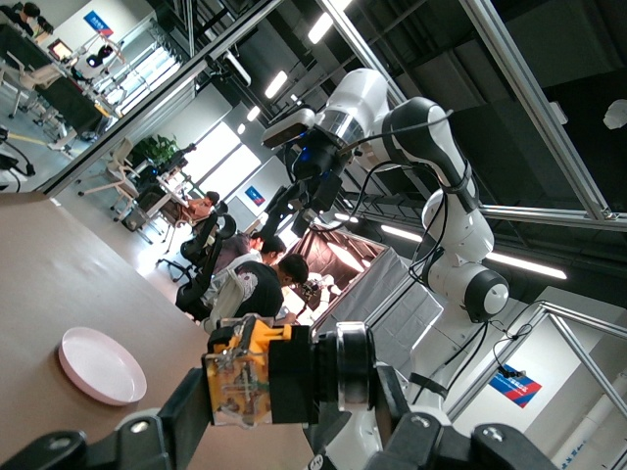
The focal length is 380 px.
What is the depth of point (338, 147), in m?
0.625
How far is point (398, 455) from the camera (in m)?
0.091
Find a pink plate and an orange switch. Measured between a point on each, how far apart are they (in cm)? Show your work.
Pink plate: at (101, 365), depth ≈ 71.8 cm
Orange switch: at (257, 374), depth ≈ 14.6 cm
Difference in the image plane ≈ 43.1 cm
Depth difference = 71.8 - 14.6 = 57.2 cm
Straight-line distance = √(difference in the image plane² + depth difference²) = √(43.1² + 57.2²) = 71.6 cm
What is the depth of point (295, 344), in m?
0.151
